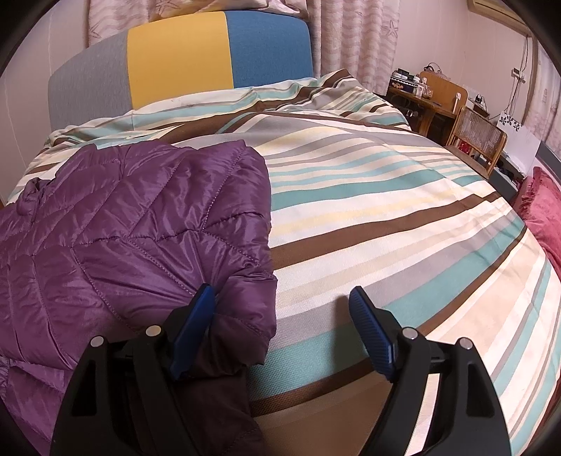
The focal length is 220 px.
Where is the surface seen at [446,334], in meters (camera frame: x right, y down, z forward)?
(0.109, 0.065, 0.099)

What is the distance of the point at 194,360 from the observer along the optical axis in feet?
0.243

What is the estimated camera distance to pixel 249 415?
0.074m

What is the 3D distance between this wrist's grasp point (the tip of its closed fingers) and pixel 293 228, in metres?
0.051

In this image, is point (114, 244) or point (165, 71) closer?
point (114, 244)

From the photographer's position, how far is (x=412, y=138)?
317 mm

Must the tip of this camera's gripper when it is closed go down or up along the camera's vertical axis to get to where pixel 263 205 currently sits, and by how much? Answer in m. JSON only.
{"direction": "up", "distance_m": 0.055}

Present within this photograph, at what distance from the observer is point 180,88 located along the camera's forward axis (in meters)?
0.568

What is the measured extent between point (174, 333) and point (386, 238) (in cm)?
15.6

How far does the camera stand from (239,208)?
0.127 m

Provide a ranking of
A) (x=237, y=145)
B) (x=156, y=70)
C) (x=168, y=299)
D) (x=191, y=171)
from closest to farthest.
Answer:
(x=168, y=299) → (x=191, y=171) → (x=237, y=145) → (x=156, y=70)

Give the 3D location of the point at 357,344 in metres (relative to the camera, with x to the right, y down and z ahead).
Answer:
(0.042, 0.059, 0.101)

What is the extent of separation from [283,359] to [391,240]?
4.72 inches

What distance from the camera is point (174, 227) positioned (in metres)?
0.119

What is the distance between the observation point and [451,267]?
0.137 meters

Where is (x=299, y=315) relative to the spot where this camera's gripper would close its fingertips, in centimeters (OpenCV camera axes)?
(1.0, 0.8, -1.6)

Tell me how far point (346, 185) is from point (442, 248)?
0.109 meters

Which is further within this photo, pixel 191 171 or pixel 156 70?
pixel 156 70

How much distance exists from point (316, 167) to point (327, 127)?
66 mm

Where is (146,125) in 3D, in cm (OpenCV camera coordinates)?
(-41.9, -34.1, 51.6)

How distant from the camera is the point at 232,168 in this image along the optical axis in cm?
14.9

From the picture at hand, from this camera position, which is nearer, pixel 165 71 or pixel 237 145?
pixel 237 145

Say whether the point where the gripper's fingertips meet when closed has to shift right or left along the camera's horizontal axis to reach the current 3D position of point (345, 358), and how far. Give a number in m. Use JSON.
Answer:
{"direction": "right", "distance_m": 0.033}

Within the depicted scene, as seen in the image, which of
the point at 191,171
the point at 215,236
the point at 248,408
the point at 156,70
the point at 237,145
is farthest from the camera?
the point at 156,70

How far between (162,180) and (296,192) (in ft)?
0.366

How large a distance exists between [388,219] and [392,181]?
63 mm

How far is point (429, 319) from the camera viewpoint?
0.358 ft
